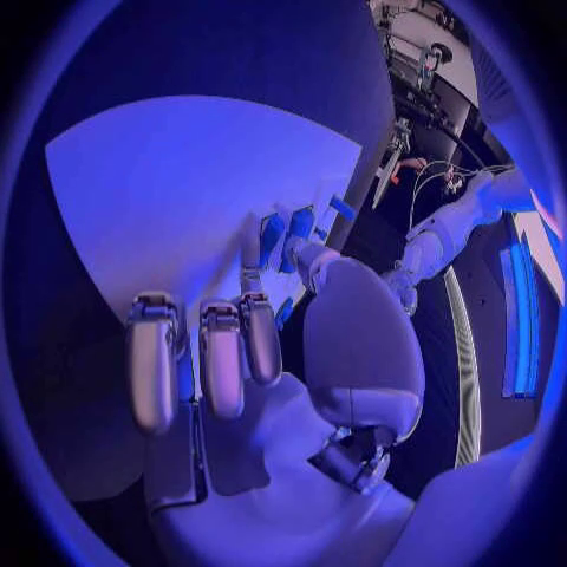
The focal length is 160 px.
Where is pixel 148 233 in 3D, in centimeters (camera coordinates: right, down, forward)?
(-7.1, -2.1, 6.8)

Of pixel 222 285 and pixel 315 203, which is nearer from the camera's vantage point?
pixel 222 285

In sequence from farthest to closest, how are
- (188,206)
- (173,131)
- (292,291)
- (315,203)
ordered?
(292,291) > (315,203) > (188,206) > (173,131)

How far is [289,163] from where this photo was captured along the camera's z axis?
5.20 inches

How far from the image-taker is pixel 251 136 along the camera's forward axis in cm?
8.8

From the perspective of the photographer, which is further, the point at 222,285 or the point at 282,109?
the point at 222,285

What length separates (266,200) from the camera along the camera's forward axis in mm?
135

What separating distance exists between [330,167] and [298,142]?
95 millimetres

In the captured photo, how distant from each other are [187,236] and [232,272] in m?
0.06

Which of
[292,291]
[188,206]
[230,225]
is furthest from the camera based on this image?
[292,291]

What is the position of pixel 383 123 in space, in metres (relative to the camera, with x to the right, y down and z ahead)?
(0.278, -0.342, 0.293)

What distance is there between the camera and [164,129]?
0.05m

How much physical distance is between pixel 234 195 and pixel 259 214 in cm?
3.5

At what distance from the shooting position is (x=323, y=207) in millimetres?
248

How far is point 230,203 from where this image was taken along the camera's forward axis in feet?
0.35

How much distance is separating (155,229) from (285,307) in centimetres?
31.2

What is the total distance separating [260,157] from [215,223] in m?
0.05

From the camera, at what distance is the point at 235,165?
0.09 m

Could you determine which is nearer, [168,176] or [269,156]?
[168,176]

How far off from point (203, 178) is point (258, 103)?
5.3cm

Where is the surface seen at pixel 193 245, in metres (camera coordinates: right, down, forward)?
(-0.059, -0.020, 0.098)

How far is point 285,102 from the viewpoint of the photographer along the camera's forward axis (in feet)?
0.29

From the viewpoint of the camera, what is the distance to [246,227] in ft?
0.44
